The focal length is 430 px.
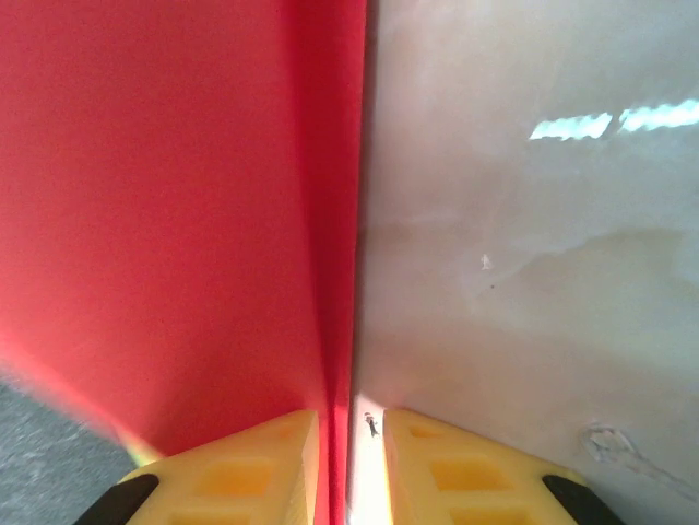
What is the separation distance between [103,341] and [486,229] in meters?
0.061

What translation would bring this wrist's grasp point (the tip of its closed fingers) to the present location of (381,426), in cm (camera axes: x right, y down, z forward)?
(0.6, 0.0, 0.2)

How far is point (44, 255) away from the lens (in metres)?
0.061

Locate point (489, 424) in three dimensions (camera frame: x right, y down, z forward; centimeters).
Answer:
(2.3, 2.6, 7.1)

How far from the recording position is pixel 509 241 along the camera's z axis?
59mm

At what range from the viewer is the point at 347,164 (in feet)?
0.238

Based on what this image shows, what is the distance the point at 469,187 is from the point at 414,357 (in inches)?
1.36

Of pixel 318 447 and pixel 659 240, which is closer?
pixel 659 240

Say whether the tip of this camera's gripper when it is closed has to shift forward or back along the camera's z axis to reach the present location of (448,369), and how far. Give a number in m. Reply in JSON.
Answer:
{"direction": "back", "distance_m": 0.019}

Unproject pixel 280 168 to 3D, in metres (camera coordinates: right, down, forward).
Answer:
(-0.012, -0.017, 0.073)

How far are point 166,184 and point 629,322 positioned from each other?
6.6 cm

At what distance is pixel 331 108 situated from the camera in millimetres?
69

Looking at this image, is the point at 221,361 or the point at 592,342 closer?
the point at 592,342

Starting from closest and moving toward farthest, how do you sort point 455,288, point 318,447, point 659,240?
1. point 659,240
2. point 455,288
3. point 318,447

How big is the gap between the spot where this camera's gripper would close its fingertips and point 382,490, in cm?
2.2

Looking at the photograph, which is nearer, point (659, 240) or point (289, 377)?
point (659, 240)

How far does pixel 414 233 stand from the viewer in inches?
2.81

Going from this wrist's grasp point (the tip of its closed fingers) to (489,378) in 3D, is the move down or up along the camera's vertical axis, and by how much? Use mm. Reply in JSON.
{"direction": "up", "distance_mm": 17}

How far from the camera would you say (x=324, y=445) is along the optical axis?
0.099 meters

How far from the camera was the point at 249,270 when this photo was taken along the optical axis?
0.076m

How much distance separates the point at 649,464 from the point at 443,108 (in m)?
0.053

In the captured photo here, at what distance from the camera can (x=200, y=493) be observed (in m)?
0.060

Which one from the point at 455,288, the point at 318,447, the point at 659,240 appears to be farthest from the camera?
the point at 318,447

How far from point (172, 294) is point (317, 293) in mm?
27

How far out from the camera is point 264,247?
0.077 metres

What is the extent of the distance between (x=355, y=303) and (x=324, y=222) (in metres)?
0.020

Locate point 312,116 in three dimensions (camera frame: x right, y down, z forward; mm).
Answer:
(-6, -24, 70)
